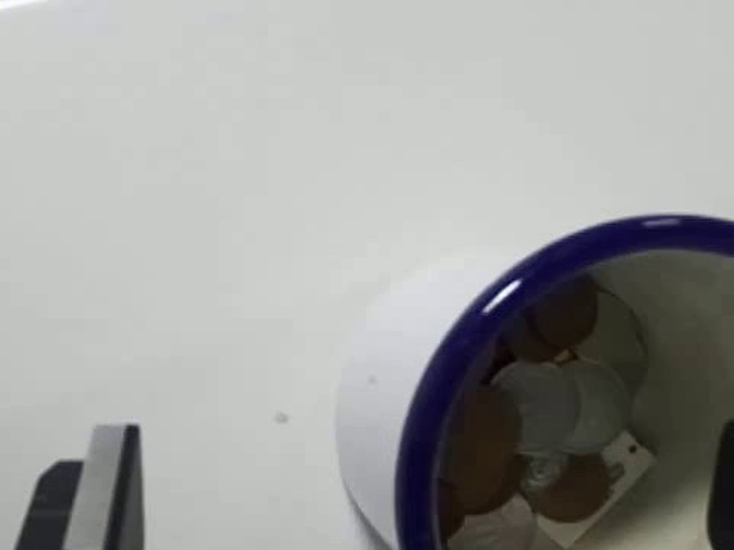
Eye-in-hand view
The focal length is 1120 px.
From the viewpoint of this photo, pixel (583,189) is 0.274 metres away.
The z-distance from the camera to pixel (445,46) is 0.263 metres.
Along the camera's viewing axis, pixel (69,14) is 0.240 metres out.
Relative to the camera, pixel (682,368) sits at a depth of 0.257 metres.
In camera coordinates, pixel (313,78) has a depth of 0.255 metres.
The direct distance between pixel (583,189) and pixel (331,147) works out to 0.062 metres.
